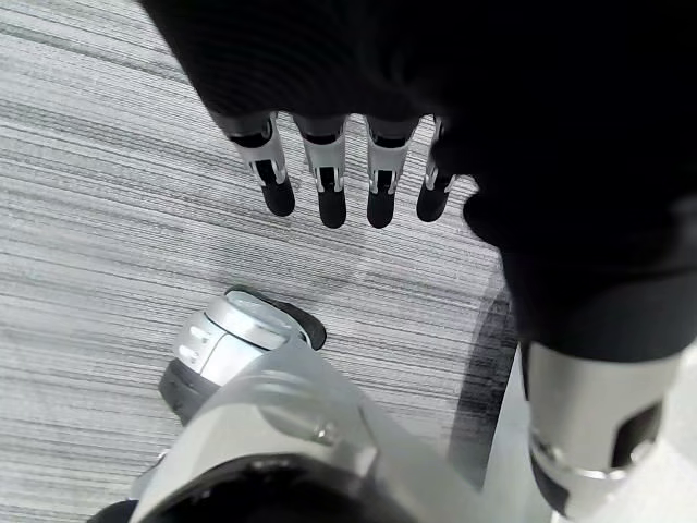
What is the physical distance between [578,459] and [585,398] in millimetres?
21

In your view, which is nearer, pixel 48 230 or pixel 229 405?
pixel 229 405

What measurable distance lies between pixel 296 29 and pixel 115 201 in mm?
541

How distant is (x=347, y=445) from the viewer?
15.5 cm

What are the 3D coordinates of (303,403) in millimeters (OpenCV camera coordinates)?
(-27, 62, 173)

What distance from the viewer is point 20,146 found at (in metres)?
0.459

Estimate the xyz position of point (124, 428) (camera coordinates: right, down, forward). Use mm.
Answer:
(-347, 222, 513)

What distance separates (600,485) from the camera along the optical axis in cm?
8.4

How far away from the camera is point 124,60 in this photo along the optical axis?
1.547 ft

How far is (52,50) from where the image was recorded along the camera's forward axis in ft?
1.496

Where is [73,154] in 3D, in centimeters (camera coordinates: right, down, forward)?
(-39.0, -17.5, 47.1)

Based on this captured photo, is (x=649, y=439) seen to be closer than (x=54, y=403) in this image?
Yes

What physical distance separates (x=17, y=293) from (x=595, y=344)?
2.165ft

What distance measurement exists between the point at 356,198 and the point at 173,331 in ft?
1.129

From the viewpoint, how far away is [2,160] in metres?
0.457

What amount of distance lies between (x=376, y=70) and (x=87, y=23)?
628 mm

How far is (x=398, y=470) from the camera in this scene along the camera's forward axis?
0.178 metres

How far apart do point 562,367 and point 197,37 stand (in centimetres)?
9.8

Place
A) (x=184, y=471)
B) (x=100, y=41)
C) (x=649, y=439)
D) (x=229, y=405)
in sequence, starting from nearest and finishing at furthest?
(x=649, y=439) → (x=184, y=471) → (x=229, y=405) → (x=100, y=41)

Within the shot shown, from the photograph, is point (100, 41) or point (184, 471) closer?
point (184, 471)

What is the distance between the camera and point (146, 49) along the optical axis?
476 mm

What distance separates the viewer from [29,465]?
49.6 cm

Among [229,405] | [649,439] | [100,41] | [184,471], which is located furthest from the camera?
[100,41]
